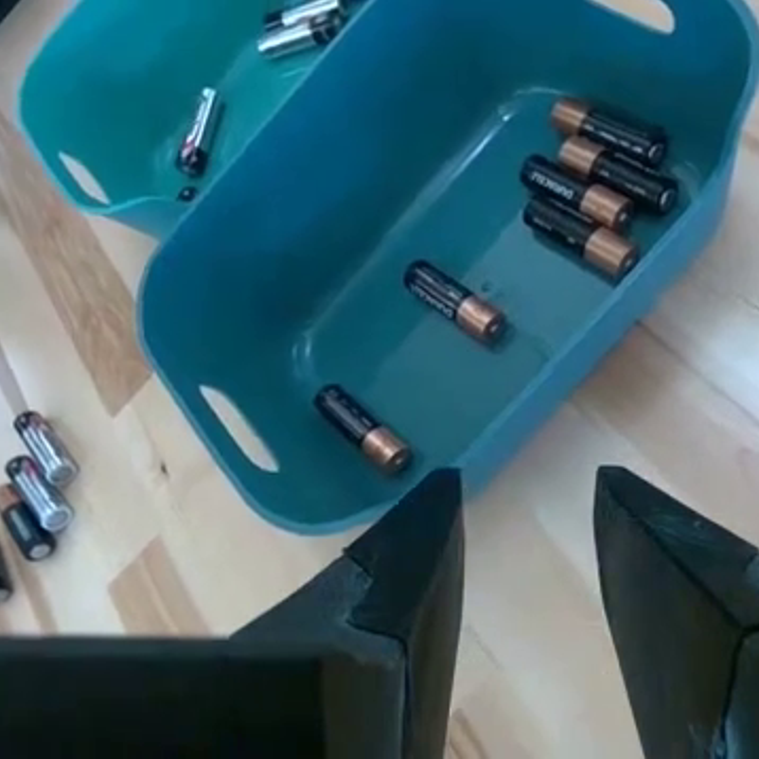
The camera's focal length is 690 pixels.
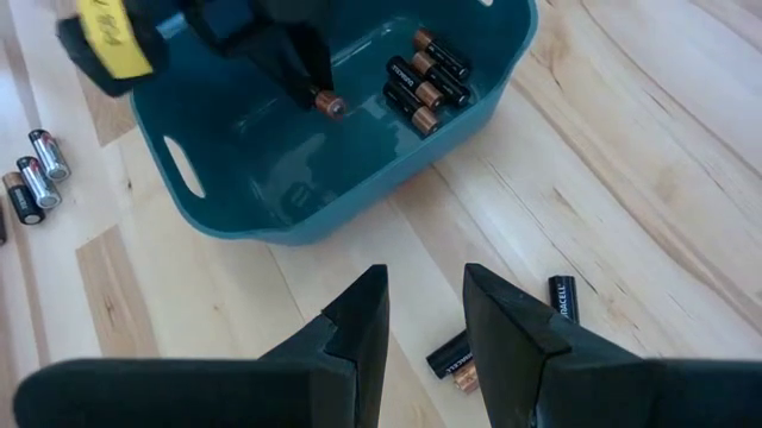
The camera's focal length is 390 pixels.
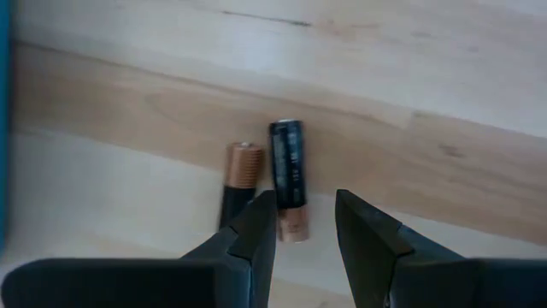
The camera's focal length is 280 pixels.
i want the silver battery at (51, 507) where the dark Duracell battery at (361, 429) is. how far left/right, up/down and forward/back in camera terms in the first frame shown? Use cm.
right: 16.4 cm, up: 4.3 cm, back: 6.6 cm

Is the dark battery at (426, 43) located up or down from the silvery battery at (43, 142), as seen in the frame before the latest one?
up

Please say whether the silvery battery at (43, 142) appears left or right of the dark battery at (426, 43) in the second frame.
left

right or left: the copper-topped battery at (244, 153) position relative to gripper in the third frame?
left

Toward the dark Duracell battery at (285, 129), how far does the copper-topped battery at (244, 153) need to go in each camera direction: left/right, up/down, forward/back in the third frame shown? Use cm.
right: 1.6 cm, up: 0.9 cm, back: 0.2 cm

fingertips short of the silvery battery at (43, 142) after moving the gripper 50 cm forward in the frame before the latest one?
nope

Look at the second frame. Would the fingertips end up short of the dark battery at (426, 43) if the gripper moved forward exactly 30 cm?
nope

